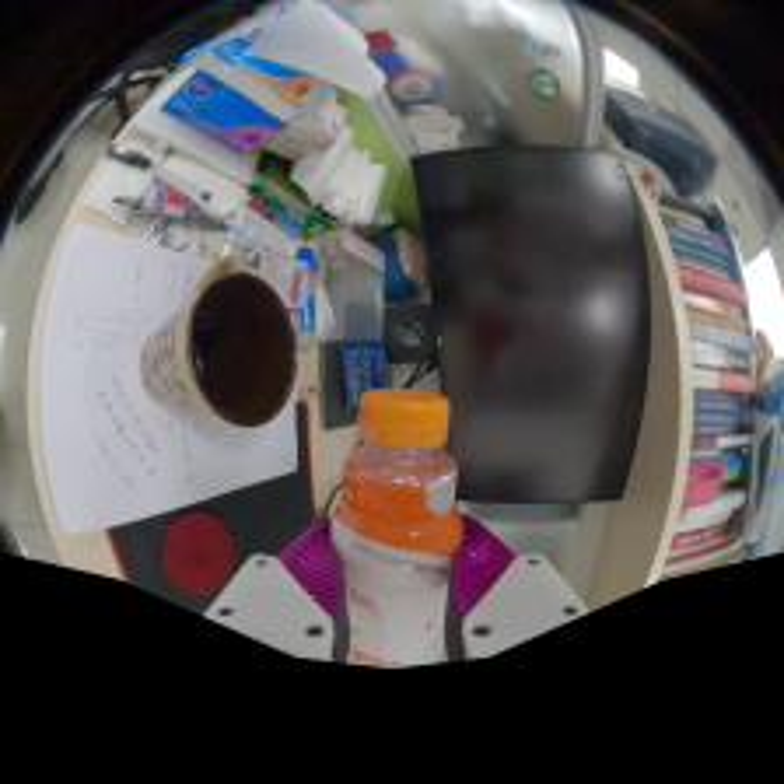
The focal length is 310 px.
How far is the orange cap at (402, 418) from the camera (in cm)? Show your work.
Physical span ≈ 3.0 cm
Edge pixels: (358, 418), (446, 418)
Span in pixels = 446 - 358 = 88 px
Distance from the camera = focal length * physical span / span in pixels = 310 * 3.0 / 88 = 10.6 cm
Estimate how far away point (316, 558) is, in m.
0.099
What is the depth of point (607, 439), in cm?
37.8
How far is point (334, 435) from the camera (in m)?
0.459
